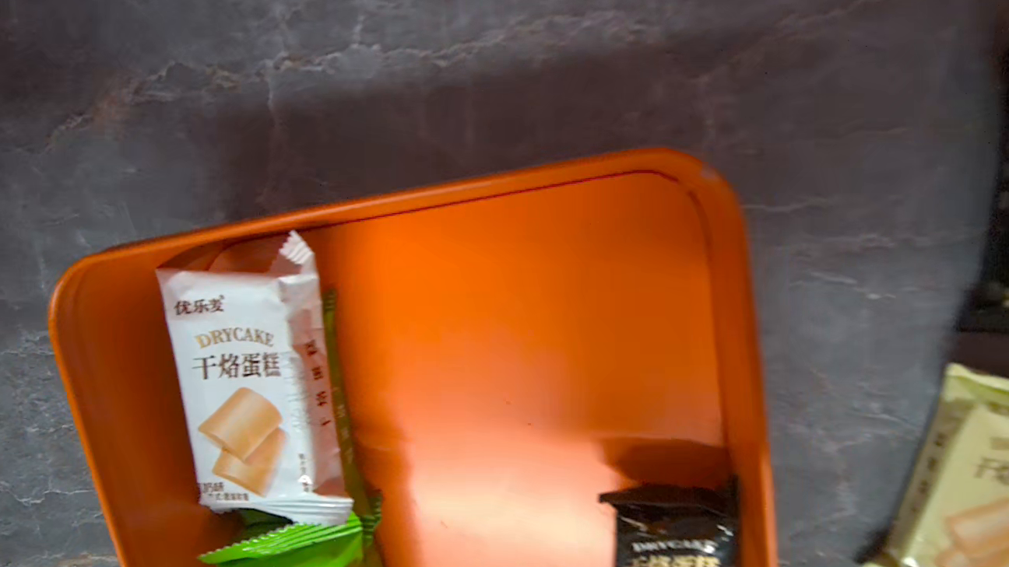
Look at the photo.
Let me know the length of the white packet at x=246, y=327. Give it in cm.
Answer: Roughly 7.6cm.
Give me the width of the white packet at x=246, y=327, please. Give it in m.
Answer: It's about 0.047m across.
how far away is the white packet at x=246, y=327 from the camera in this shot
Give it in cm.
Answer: Depth: 16.4cm.
